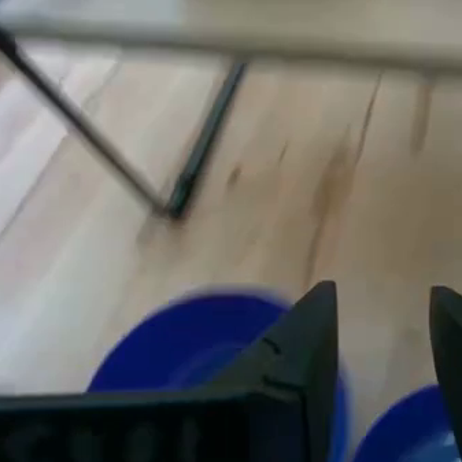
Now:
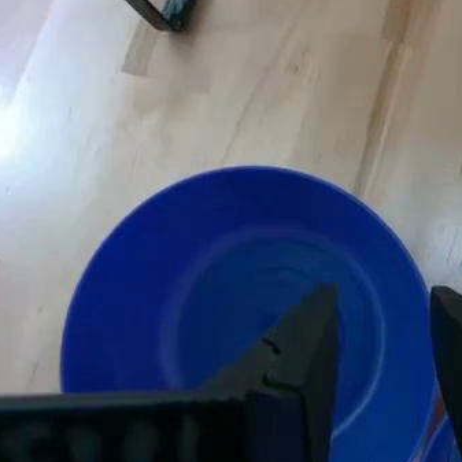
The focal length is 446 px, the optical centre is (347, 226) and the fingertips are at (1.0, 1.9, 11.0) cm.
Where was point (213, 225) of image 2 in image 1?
[192, 342]
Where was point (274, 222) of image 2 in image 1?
[237, 338]
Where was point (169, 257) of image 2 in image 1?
[158, 366]
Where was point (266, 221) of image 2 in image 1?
[231, 338]
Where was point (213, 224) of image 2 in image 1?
[192, 341]
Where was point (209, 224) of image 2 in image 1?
[189, 341]
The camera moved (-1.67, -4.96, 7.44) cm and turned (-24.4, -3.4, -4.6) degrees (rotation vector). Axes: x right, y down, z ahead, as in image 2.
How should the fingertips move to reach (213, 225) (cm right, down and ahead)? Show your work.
Match in image 1: (192, 342)
Lens distortion: small
Corrected for the turn = (192, 342) rotated by (24.4, 3.4, 4.6) degrees = (222, 137)
Disparity in y = 137 - 225 = -88 px
Pixels from centre = 137 - 226 = -89 px
Depth = (focal length * move down - pixels from centre * move ahead) / disparity = (446 * (-4.96) - (-89) * 7.44) / (-88) = (-2212.16 - (-662.16)) / (-88) = -1550 / (-88) = 17.6 cm
Right of the camera = (x - centre x) * depth / focal length = (213 - 347) * 17.6 / 446 = -5.3 cm
Down from the camera = (y - centre y) * depth / focal length = (225 - 226) * 17.6 / 446 = 0.0 cm
Offset = (right, down, depth) - fingertips = (-5.3, 0.0, 17.6) - (1.0, 1.9, 11.0) = (-6.3, -1.9, 6.6) cm
Between the fingers? no
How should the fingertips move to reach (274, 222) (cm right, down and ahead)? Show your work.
Match in image 1: (237, 338)
Lens distortion: small
Corrected for the turn = (237, 338) rotated by (24.4, 3.4, 4.6) degrees = (265, 137)
Disparity in y = 137 - 222 = -85 px
Pixels from centre = 137 - 226 = -89 px
Depth = (focal length * move down - pixels from centre * move ahead) / disparity = (446 * (-4.96) - (-89) * 7.44) / (-85) = (-2212.16 - (-662.16)) / (-85) = -1550 / (-85) = 18.2 cm
Right of the camera = (x - centre x) * depth / focal length = (274 - 347) * 18.2 / 446 = -3.0 cm
Down from the camera = (y - centre y) * depth / focal length = (222 - 226) * 18.2 / 446 = -0.2 cm
Offset = (right, down, depth) - fingertips = (-3.0, -0.2, 18.2) - (1.0, 1.9, 11.0) = (-4.0, -2.1, 7.2) cm
Between the fingers? no
